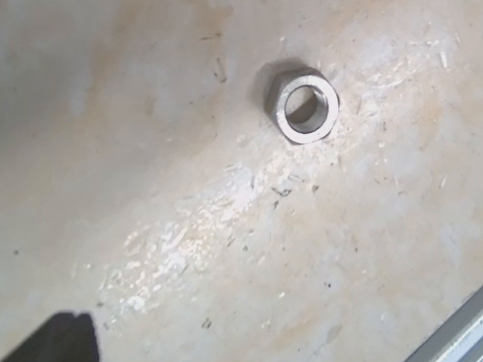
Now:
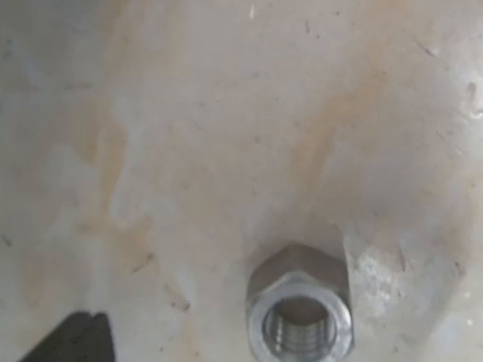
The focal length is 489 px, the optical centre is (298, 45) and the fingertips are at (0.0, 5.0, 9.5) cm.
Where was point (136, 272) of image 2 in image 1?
[203, 41]
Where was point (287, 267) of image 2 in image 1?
[309, 74]
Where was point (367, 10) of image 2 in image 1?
out of view
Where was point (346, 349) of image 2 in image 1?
[310, 150]
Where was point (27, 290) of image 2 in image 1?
[120, 17]
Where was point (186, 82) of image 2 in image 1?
out of view
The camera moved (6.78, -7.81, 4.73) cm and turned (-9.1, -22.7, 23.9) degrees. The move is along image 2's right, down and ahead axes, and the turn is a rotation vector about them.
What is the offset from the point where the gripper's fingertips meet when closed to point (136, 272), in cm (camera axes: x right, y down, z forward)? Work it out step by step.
Match in image 1: (203, 41)
Lens distortion: small
Corrected for the turn = (203, 41) rotated by (9.1, 22.7, -23.9) degrees = (384, -37)
Shift in y = -37 - 272 = -309 px
Pixels from centre = -37 - 45 = -82 px
Depth = (focal length · move down - pixels from centre · move ahead) / shift = (489 · (-7.81) - (-82) · 4.73) / (-309) = (-3819.09 - (-387.86)) / (-309) = -3431.23 / (-309) = 11.1 cm
Right of the camera ≈ -3.7 cm
Down from the camera ≈ 4.8 cm
From the fingertips = (right, down, depth) - fingertips = (-3.7, 4.8, 11.1) - (0.0, 5.0, 9.5) = (-3.7, -0.2, 1.6) cm
Is that point where the fingertips would close? no
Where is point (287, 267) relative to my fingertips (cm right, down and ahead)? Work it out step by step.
Match in image 1: (309, 74)
Lens distortion: small
Corrected for the turn = (309, 74) rotated by (9.1, 22.7, -23.9) degrees = (506, -54)
Shift in y = -54 - 267 = -321 px
Pixels from centre = -54 - 45 = -99 px
Depth = (focal length · move down - pixels from centre · move ahead) / shift = (489 · (-7.81) - (-99) · 4.73) / (-321) = (-3819.09 - (-468.27)) / (-321) = -3350.82 / (-321) = 10.4 cm
Right of the camera ≈ -0.3 cm
Down from the camera ≈ 4.4 cm
From the fingertips = (right, down, depth) - fingertips = (-0.3, 4.4, 10.4) - (0.0, 5.0, 9.5) = (-0.3, -0.6, 0.9) cm
Is that point where the fingertips would close? maybe
